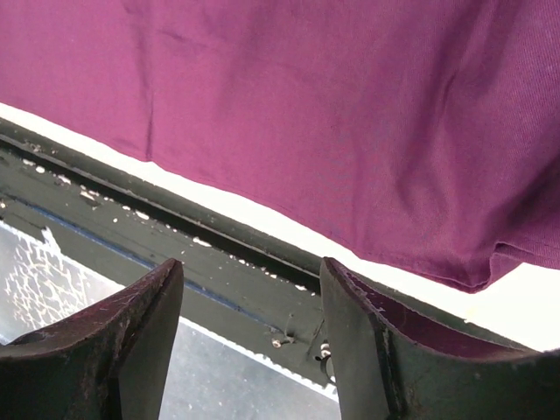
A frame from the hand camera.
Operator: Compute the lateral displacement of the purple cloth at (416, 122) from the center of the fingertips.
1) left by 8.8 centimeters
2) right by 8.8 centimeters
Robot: 2)
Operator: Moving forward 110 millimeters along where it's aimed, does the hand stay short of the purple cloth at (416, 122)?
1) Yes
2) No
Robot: 2)
